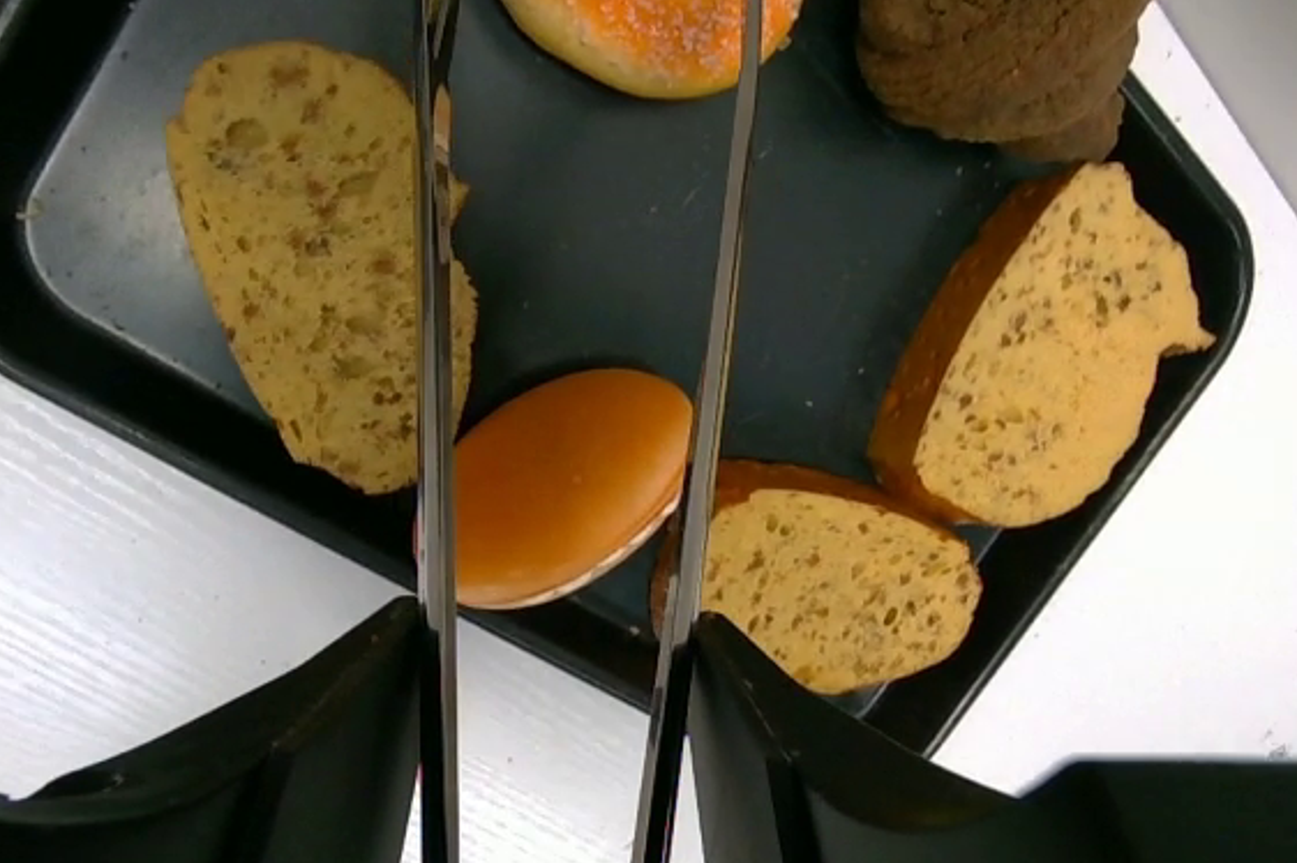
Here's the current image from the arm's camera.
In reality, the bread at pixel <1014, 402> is eleven centimetres wide.
